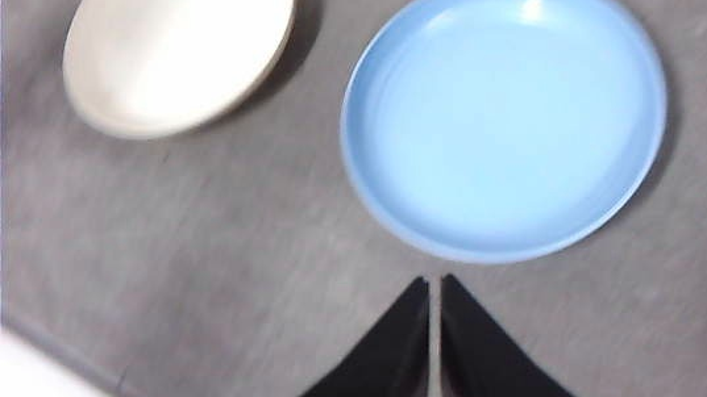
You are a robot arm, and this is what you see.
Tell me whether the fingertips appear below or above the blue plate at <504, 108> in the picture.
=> Below.
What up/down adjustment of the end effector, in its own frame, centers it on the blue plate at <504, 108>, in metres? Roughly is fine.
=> Down 0.04 m.
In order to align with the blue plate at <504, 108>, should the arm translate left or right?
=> Right.
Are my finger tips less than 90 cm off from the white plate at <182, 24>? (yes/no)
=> Yes.
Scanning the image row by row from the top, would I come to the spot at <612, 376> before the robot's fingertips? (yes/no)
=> No.
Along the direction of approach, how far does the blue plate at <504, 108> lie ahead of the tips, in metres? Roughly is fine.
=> About 0.27 m.
